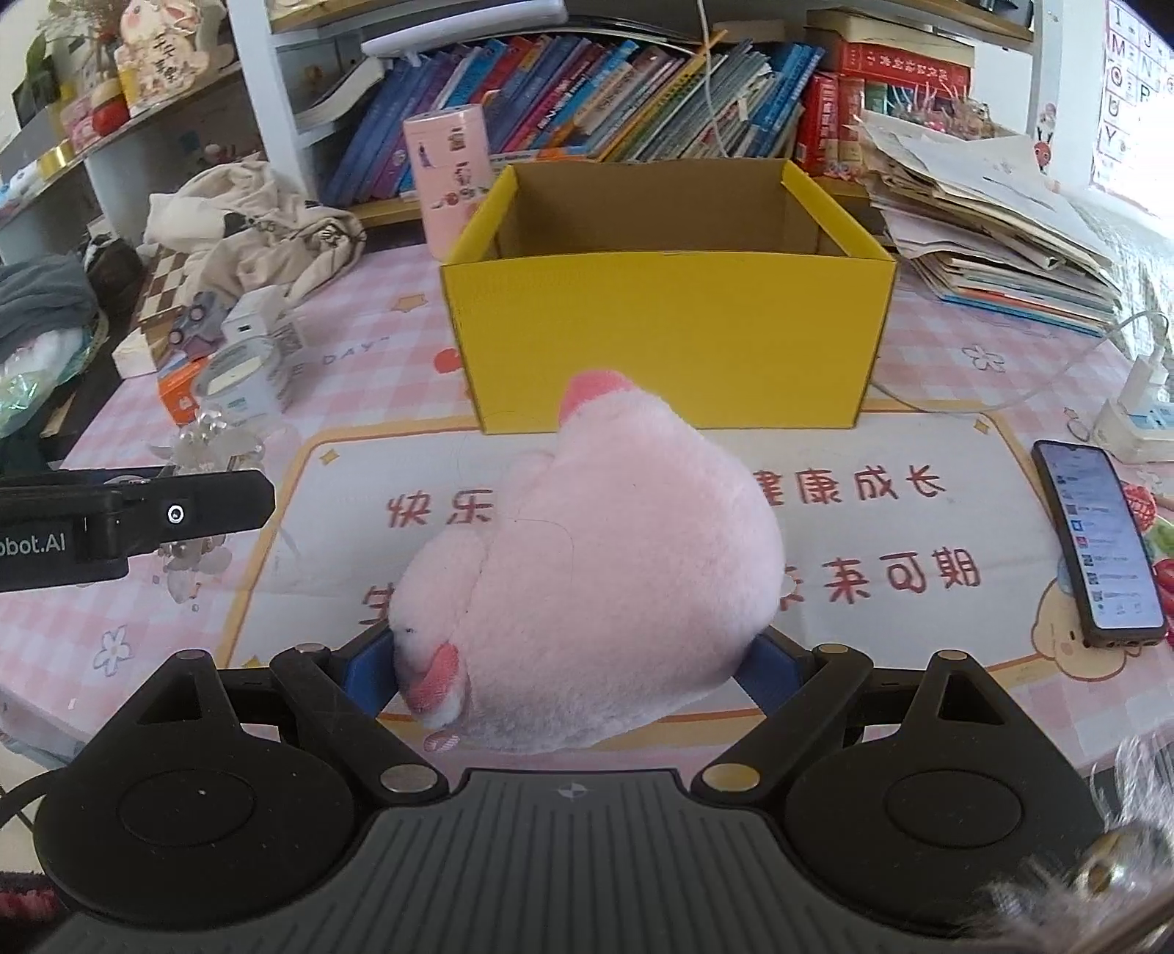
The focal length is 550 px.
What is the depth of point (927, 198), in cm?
39.4
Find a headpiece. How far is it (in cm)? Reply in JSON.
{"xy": [199, 448], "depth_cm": 16.2}
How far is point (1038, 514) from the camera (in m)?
0.257
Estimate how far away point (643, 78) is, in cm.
51.6
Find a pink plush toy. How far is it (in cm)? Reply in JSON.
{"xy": [602, 580], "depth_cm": 10.6}
